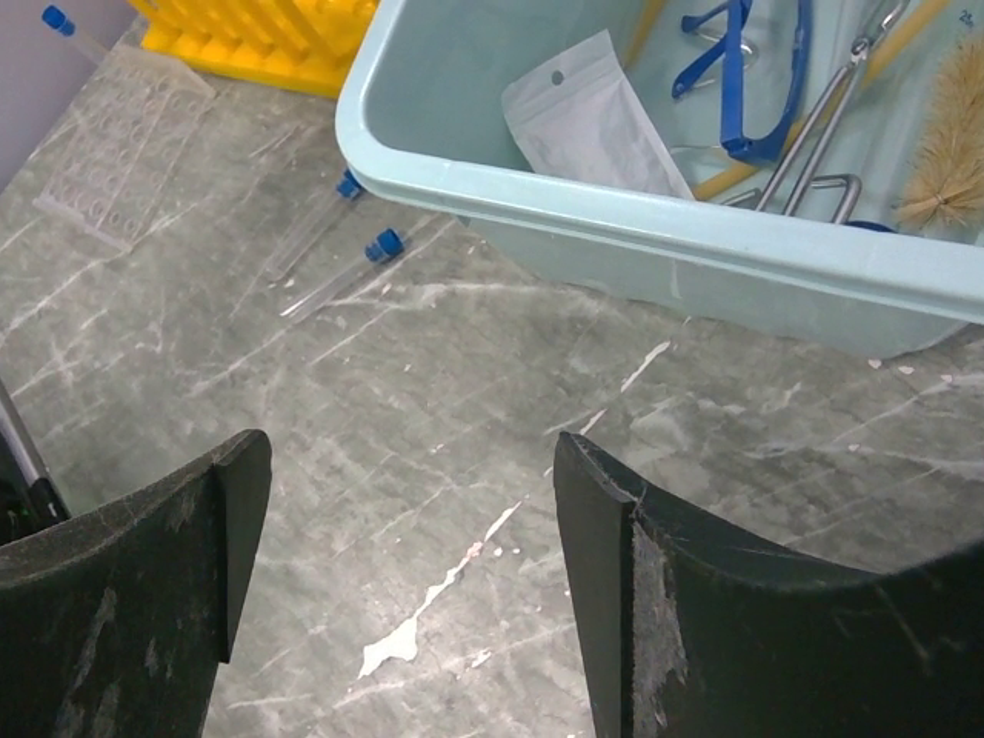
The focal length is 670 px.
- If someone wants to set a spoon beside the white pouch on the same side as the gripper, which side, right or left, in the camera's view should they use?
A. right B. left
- B.
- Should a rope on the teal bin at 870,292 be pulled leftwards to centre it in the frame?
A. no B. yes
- B.
